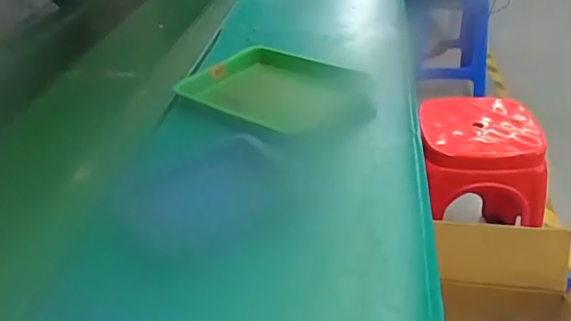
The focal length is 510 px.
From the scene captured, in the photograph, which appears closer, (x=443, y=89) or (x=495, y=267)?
(x=495, y=267)

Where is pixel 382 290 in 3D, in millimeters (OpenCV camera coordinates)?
(72, 97, 383)

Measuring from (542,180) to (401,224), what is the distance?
2.597ft

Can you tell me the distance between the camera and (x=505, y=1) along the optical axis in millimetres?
2408

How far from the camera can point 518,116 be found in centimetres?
119.6

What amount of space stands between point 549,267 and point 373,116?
2.211ft

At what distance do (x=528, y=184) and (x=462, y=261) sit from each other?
0.222 metres

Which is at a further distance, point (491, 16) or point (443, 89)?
point (491, 16)

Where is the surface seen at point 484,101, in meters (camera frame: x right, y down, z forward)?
(0.495, -0.146, 1.279)

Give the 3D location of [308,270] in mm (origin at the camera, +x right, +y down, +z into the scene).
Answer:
(18, 88, 410)

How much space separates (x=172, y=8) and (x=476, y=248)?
2.723 feet

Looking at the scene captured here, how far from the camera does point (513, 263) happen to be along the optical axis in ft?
3.460

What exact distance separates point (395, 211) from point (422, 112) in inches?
31.74

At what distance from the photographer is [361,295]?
0.380 meters

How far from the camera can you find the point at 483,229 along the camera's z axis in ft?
3.428

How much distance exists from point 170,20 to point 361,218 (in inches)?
33.78

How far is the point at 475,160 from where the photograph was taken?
1092 mm

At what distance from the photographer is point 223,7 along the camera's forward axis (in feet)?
3.299

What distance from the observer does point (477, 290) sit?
1.087 m

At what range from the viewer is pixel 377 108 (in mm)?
605

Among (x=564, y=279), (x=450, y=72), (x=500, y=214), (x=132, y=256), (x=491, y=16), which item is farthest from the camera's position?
(x=491, y=16)

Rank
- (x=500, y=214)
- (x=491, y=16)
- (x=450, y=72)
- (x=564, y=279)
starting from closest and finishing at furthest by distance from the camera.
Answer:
(x=564, y=279), (x=500, y=214), (x=450, y=72), (x=491, y=16)

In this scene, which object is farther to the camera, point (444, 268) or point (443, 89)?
point (443, 89)
